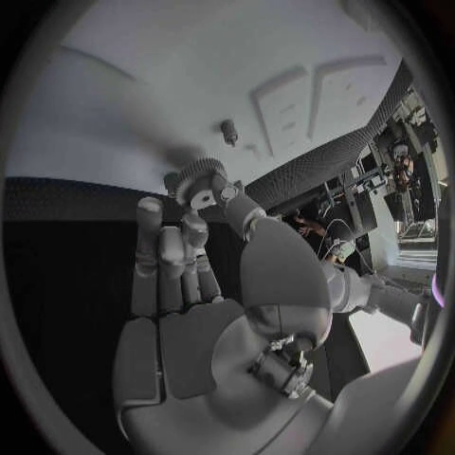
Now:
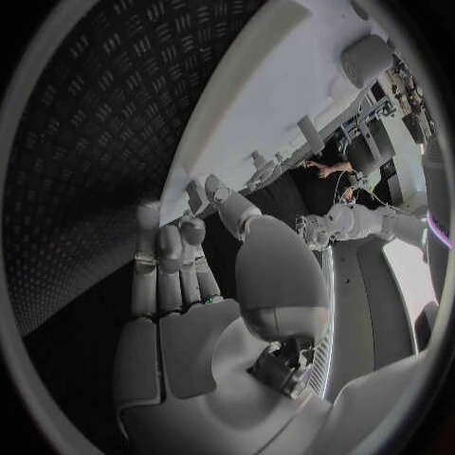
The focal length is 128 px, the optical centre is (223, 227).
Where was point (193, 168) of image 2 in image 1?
moved
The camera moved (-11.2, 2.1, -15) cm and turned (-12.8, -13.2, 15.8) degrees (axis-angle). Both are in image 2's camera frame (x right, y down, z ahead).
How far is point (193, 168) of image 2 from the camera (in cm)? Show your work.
Same point in image 1: it moved, so can't triangulate
Estimated depth ≈ 8.3 cm
